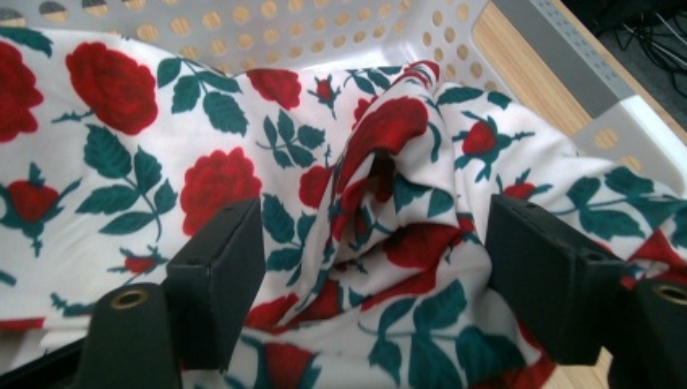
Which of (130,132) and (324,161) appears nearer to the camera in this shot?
(130,132)

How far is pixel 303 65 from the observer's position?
21.3 cm

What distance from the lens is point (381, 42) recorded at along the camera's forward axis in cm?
22.7

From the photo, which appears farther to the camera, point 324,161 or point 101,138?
point 324,161

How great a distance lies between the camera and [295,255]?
0.452 feet

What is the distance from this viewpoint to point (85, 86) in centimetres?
12.9

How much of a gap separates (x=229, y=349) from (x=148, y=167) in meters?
0.098

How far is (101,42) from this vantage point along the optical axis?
137 mm

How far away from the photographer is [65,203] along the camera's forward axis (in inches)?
4.80

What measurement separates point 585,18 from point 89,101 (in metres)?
1.558

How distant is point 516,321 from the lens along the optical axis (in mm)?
80

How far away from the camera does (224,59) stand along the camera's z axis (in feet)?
0.604

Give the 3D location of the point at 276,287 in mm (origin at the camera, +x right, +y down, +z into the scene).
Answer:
(-22, 31, 119)

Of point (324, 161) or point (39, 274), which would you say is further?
point (324, 161)

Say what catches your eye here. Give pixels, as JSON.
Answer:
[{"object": "cloth", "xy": [381, 177]}]

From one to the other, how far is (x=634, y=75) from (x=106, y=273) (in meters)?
1.706

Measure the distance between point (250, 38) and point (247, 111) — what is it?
5.3cm

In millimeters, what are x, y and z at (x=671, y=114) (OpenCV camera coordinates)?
(1158, -282, 1233)
